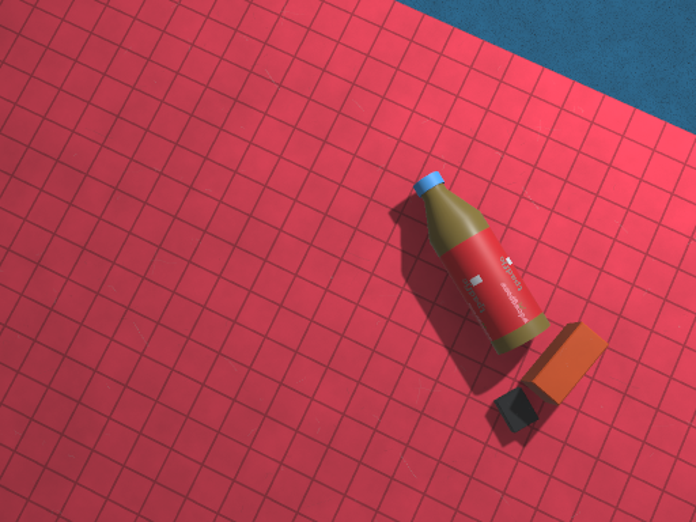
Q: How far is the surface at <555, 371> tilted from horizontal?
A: 0°
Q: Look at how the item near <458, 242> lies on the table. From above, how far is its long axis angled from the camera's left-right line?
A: 60°
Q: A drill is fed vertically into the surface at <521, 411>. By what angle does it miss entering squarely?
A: 0°
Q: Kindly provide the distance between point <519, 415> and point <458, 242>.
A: 18 cm
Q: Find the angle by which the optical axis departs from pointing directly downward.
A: 7°
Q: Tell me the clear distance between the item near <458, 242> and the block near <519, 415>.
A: 4 cm
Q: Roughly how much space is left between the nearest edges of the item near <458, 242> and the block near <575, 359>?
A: 2 cm
